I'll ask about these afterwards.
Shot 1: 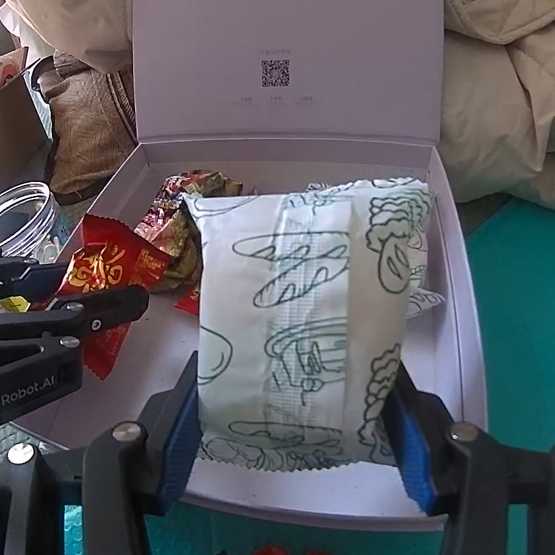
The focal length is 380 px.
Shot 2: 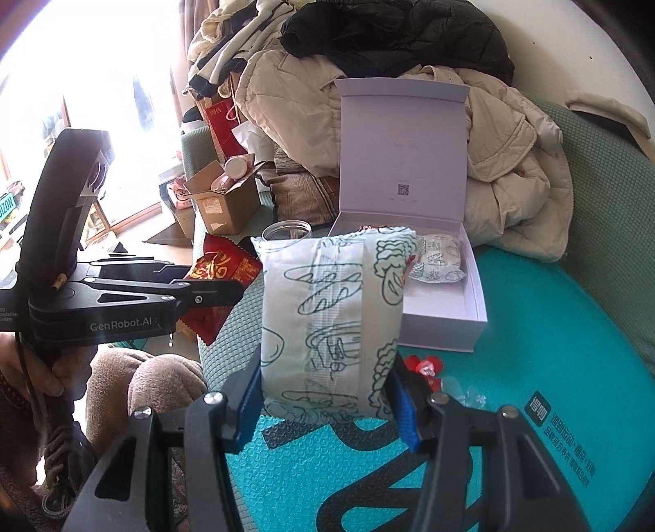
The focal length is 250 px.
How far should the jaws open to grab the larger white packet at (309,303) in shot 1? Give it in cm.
5.3 cm
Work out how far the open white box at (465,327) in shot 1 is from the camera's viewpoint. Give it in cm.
15.3 cm
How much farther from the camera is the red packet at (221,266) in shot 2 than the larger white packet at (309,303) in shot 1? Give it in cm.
8.4 cm
